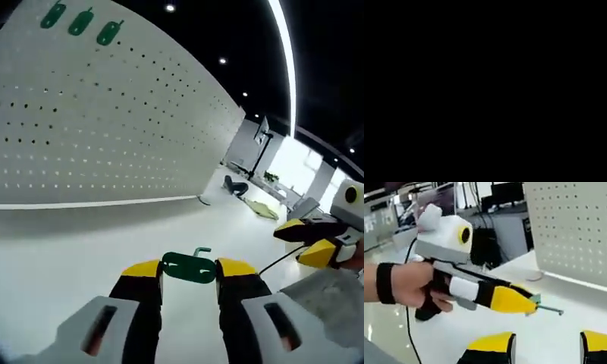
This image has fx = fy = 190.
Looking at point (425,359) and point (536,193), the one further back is point (536,193).
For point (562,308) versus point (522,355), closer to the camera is point (522,355).
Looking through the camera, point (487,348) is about 9.2 centimeters away.
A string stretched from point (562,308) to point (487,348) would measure 33.7 centimeters.
